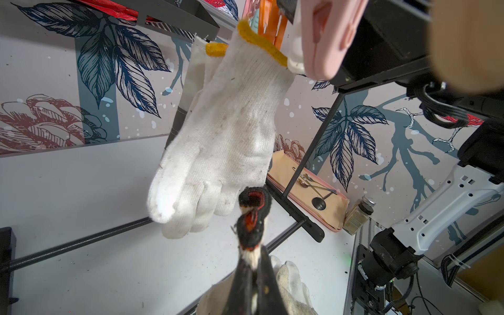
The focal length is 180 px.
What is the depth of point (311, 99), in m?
0.79
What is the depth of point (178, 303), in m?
0.29
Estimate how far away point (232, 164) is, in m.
0.19
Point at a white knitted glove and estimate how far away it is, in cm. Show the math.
Pixel: (226, 131)
Edges: (184, 120), (272, 151)
Size in pixels = sqrt((272 - 184)**2 + (151 - 120)**2) = 93 px
Actual size ~ 9.4 cm
Distance from the camera = focal length * actual size / size in pixels = 180 * 9.4 / 93 = 18.2 cm
